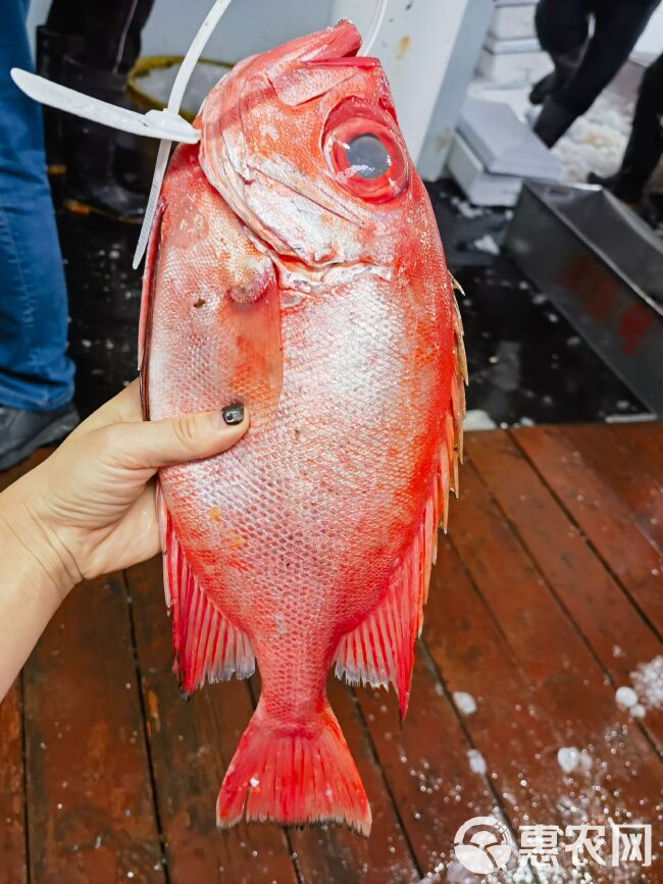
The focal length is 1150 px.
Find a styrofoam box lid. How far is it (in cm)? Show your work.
Position in the image: (505, 141)
Edges: (463, 109), (558, 179)
Size in pixels = √((558 - 463)² + (179 - 109)²) = 118 px
Real size ≈ 29.6 cm
Depth = focal length × real size / size in pixels = 1150 × 29.6 / 118 = 288.5 cm
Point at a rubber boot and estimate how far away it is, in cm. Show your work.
Position in the image: (97, 152)
Edges: (83, 64), (105, 215)
Size in pixels = √((105 - 83)² + (215 - 64)²) = 153 px
Real size ≈ 32.3 cm
Depth = focal length × real size / size in pixels = 1150 × 32.3 / 153 = 242.8 cm
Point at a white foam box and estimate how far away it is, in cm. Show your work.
Position in the image: (480, 178)
Edges: (449, 152), (514, 205)
Size in pixels = √((514 - 449)² + (205 - 152)²) = 84 px
Real size ≈ 21.2 cm
Depth = focal length × real size / size in pixels = 1150 × 21.2 / 84 = 290.2 cm
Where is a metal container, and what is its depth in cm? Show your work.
Position in the image: (598, 275)
Edges: (532, 182), (661, 414)
Size in pixels = √((661 - 532)² + (414 - 182)²) = 265 px
Real size ≈ 59.4 cm
Depth = focal length × real size / size in pixels = 1150 × 59.4 / 265 = 257.8 cm
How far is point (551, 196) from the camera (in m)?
2.642
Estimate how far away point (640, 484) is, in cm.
205.2
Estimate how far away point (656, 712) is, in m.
1.760
